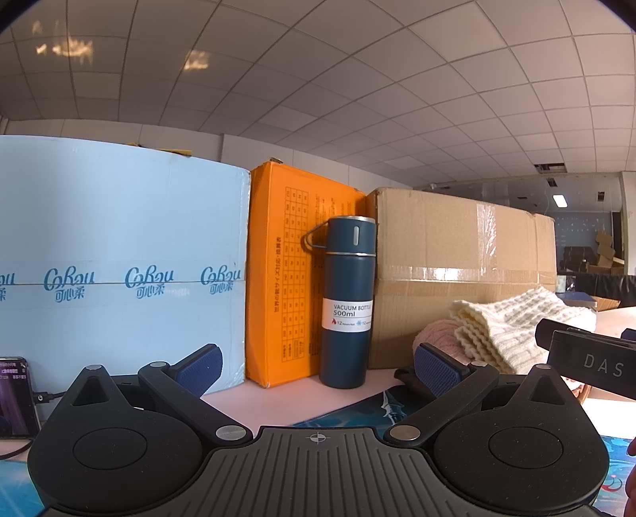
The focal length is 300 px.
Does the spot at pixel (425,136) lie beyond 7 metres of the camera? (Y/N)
N
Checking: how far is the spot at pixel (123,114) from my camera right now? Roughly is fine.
2.6 metres
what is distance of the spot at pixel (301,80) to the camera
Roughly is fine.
2.4 metres
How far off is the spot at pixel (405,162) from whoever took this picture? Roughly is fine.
4.5 metres
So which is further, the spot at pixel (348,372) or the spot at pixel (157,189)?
the spot at pixel (348,372)
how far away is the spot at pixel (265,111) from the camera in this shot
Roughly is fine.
3.0 metres
